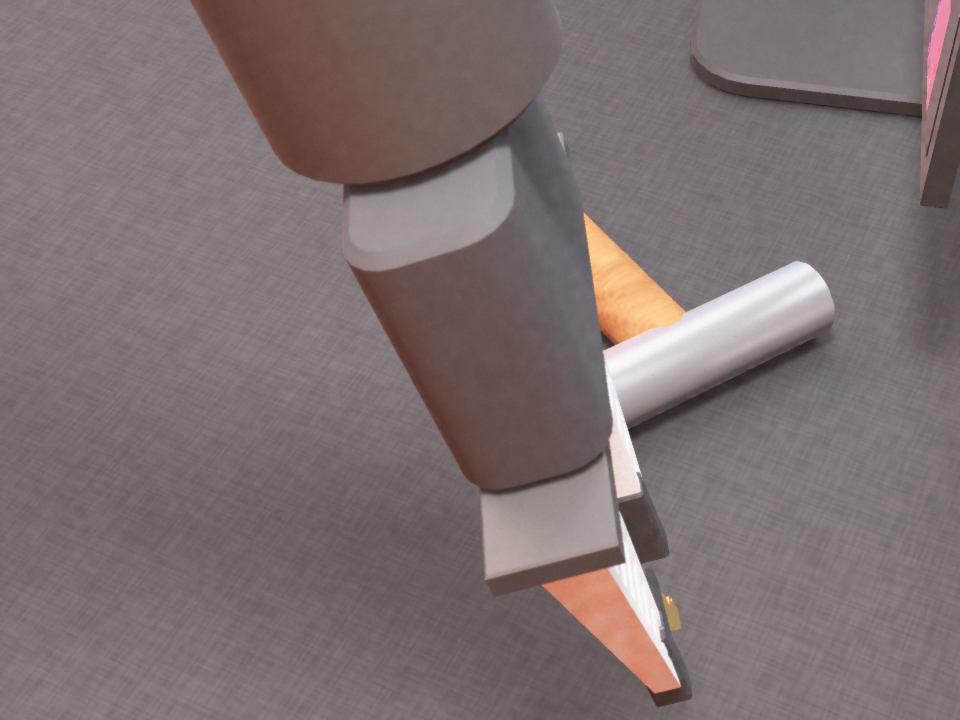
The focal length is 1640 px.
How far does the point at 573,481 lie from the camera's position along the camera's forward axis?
11.29 inches

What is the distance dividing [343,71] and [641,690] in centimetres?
27.3

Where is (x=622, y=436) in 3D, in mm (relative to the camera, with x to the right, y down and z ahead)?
(32, 17, 371)

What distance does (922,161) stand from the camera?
0.491m

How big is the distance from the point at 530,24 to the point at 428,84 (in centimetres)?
2.1

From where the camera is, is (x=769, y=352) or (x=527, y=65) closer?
(x=527, y=65)

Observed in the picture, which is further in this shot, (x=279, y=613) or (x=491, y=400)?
(x=279, y=613)

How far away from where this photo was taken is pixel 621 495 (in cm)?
38.0

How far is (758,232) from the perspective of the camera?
1.996ft

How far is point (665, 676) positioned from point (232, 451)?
22.1 centimetres

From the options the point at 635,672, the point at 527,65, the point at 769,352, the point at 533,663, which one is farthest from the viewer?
the point at 769,352

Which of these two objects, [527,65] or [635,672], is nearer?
[527,65]

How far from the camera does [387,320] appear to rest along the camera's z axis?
0.862 ft

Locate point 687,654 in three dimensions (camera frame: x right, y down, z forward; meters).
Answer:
(0.061, 0.086, 0.480)

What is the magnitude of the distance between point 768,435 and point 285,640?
17.2 cm

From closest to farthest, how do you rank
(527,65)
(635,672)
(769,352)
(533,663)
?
1. (527,65)
2. (635,672)
3. (533,663)
4. (769,352)

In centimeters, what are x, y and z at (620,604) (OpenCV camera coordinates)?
(2.7, 4.6, 31.0)

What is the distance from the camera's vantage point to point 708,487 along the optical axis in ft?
1.718

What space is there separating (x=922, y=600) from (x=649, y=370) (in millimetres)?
110

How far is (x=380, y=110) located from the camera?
0.820 ft

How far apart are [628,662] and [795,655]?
0.153 meters

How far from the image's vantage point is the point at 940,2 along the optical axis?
0.499 metres

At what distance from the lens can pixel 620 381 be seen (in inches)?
20.55
